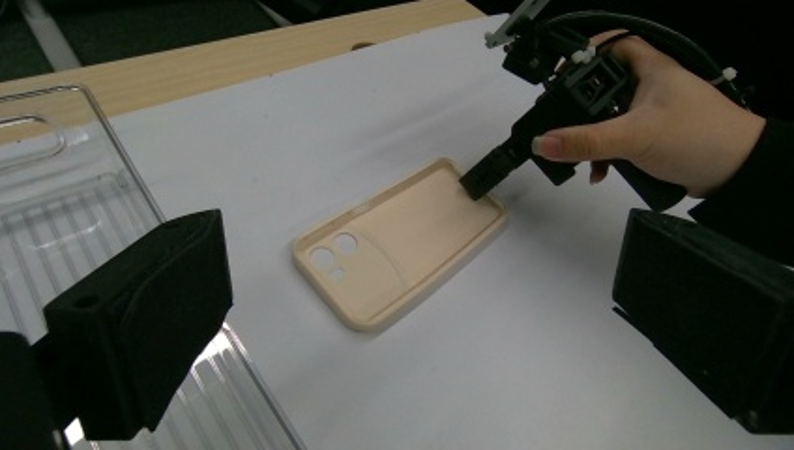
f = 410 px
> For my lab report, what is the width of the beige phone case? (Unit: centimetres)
8.4
